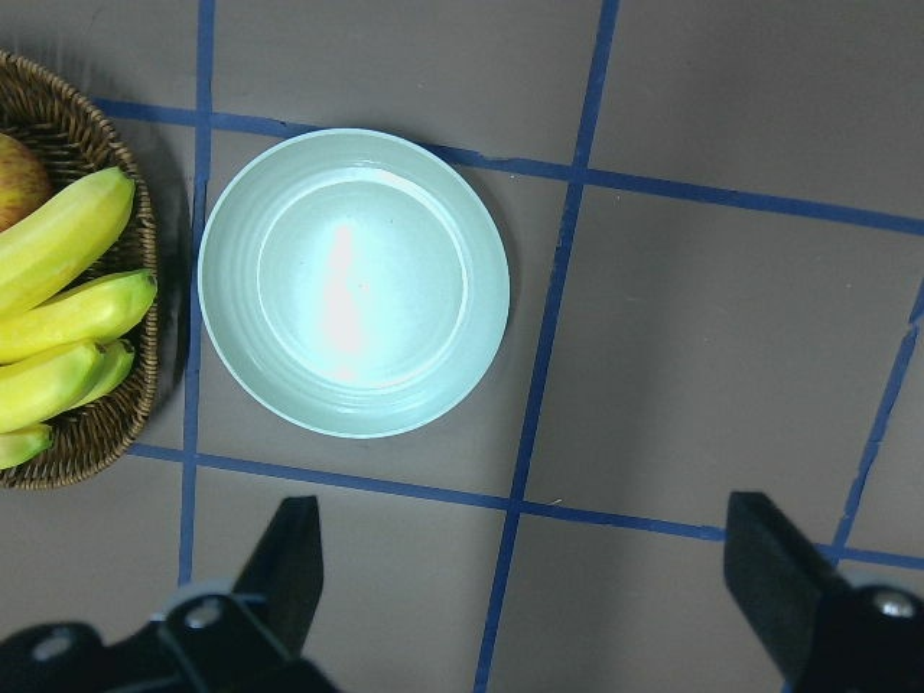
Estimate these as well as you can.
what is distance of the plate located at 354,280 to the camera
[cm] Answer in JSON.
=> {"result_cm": 44.3}
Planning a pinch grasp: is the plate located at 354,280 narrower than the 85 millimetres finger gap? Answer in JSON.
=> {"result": false}
